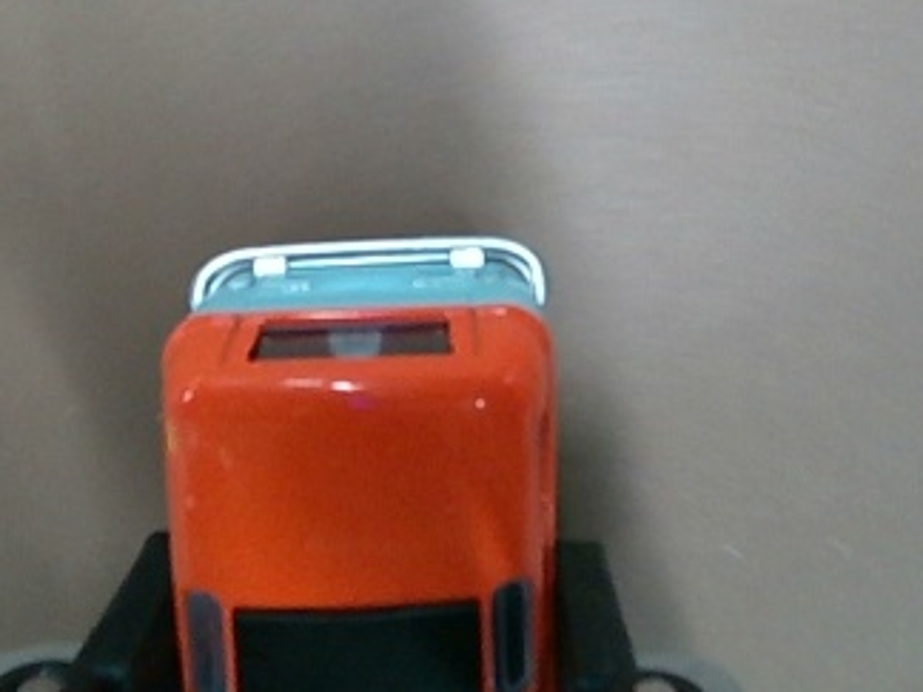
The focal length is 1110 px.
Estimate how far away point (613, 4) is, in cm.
17.4
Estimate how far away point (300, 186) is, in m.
0.175
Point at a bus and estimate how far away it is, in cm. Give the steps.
Position in the image: (357, 388)
Edge pixels: (173, 561), (552, 558)
Span in pixels = sqrt((552 - 173)^2 + (561 - 558)^2) = 379 px
True span ≈ 4.4 cm
Distance from the camera = focal length * true span / span in pixels = 1110 * 4.4 / 379 = 12.9 cm
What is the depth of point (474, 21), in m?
0.173
